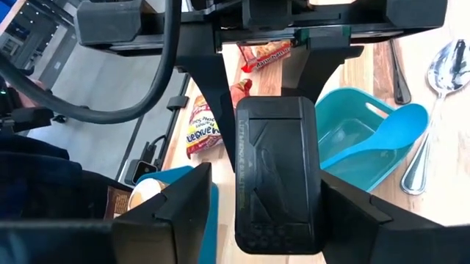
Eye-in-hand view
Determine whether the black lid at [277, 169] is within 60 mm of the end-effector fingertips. Yes
